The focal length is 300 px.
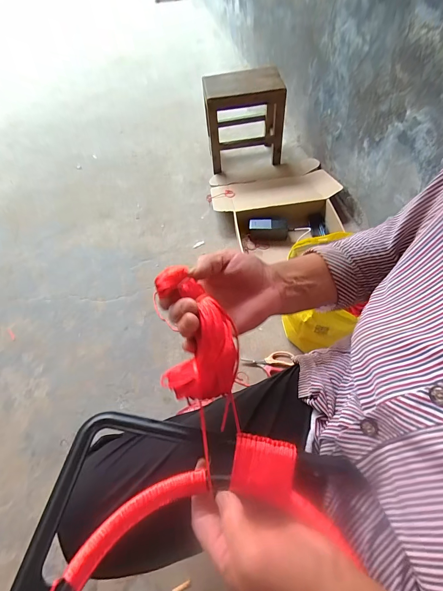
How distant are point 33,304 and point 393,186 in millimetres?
1106

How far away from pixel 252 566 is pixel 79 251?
1008mm

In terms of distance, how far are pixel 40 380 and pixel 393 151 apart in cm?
110.8

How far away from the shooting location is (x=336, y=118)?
98.4cm

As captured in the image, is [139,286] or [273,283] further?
[139,286]

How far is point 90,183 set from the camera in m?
1.27

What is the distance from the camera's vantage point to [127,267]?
3.251 feet

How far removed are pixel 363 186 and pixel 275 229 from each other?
291 millimetres

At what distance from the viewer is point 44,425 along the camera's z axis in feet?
2.48

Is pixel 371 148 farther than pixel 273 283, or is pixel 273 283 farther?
pixel 371 148

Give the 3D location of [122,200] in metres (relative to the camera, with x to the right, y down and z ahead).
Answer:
(-0.380, -0.364, 1.171)

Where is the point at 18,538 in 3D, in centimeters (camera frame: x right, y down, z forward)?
(-42.7, 50.9, 64.0)

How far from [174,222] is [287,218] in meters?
0.40

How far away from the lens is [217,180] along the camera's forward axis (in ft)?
3.89

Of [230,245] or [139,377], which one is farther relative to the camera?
[230,245]

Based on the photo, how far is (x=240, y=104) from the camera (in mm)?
994

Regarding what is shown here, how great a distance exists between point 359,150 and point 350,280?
716 mm

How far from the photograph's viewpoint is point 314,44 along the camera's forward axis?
101.8cm

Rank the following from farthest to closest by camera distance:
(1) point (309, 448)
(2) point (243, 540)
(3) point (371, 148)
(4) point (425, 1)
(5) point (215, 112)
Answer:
1. (5) point (215, 112)
2. (3) point (371, 148)
3. (4) point (425, 1)
4. (1) point (309, 448)
5. (2) point (243, 540)

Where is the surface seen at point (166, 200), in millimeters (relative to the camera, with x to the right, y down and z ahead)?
(-210, -363, 1162)

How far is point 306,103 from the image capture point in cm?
116.3

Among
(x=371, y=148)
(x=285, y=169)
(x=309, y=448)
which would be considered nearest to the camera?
(x=309, y=448)

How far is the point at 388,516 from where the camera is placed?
0.890 feet
